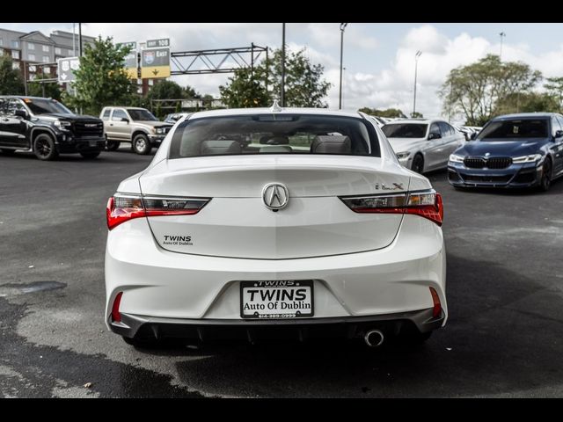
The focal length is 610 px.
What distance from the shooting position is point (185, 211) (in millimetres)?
3145

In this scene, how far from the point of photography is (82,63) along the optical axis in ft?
123

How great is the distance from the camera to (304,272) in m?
3.04

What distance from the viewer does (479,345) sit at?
406 centimetres

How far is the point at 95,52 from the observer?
37.2 m

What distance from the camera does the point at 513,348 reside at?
157 inches

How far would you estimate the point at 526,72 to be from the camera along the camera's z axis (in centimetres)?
7438

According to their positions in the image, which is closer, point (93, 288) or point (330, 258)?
point (330, 258)

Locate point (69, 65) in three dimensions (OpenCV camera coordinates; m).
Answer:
(-16.50, -11.35, 47.72)

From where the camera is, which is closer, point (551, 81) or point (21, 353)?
point (21, 353)

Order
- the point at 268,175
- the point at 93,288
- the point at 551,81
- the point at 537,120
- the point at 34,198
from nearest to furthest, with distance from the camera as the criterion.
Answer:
the point at 268,175 < the point at 93,288 < the point at 34,198 < the point at 537,120 < the point at 551,81

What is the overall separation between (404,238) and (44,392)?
83.7 inches

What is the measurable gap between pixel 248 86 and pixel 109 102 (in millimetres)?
8720

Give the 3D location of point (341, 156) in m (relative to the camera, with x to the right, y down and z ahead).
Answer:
(0.36, -0.33, 3.64)

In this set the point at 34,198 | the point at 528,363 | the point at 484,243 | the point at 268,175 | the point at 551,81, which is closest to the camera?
the point at 268,175

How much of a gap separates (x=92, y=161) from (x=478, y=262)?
16197 mm

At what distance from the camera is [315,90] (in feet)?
155

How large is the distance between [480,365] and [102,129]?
18768 millimetres

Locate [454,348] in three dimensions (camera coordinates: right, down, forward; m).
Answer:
(1.13, 0.90, 4.01)

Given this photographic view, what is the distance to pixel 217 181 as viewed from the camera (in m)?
3.13

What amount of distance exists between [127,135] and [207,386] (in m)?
22.9

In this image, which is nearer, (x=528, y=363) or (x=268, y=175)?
(x=268, y=175)

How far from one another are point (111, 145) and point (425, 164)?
15709 millimetres
